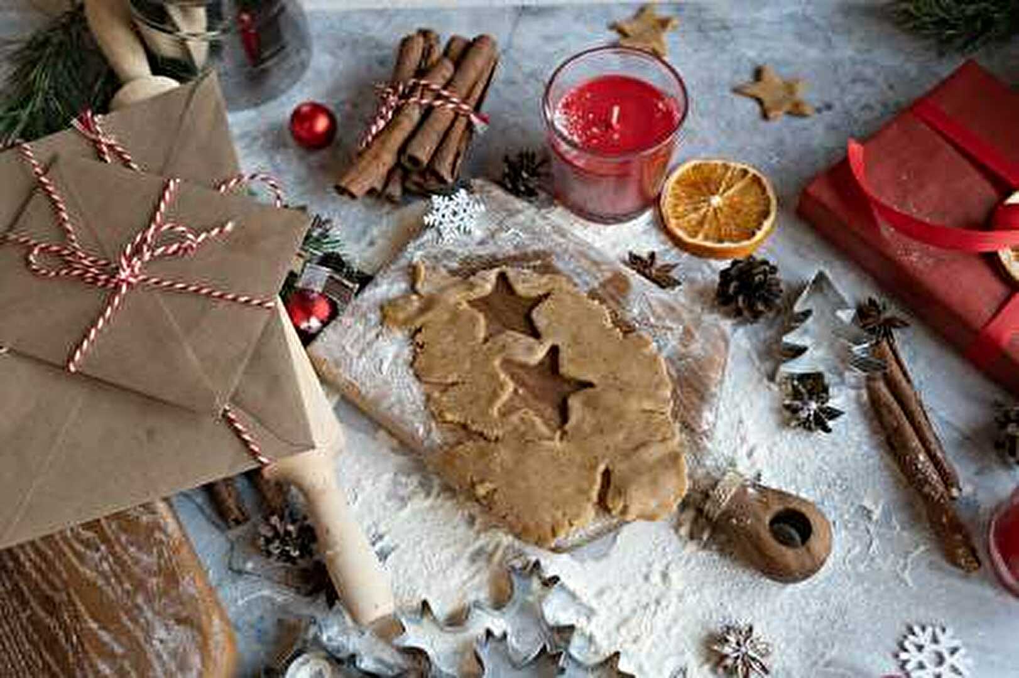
> What's the range from the camera to the wooden rolling pin at pixel <332, 505> in millimetres? Leave out the unit.
819
> How far does the gingerbread dough at pixel <542, 399> sit from the clear glass candle holder at pixel <601, 168> in millimetres? Leave out the unit.
129
> Check: pixel <667, 531> nearer than 1000 mm to camera?
yes
> Is it pixel <90, 392> or the bundle of cinnamon stick at pixel <917, 447> that's farther from the camera?
bundle of cinnamon stick at pixel <917, 447>
> Tell me the distance from the viewpoint to the gingerbread dough. Give it in millimetres. Leave out the unit.
878
